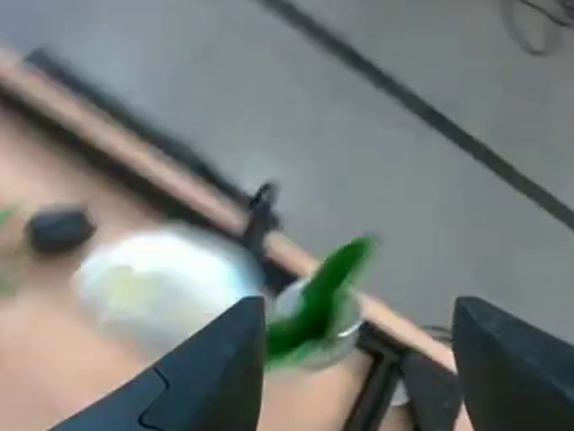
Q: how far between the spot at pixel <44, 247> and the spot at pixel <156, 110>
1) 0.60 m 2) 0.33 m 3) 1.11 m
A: 3
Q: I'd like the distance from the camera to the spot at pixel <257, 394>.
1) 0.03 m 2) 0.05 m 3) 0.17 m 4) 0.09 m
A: 4
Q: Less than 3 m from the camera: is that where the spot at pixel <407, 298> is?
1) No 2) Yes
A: 2
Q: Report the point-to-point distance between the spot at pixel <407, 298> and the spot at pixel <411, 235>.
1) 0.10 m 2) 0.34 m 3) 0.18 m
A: 3
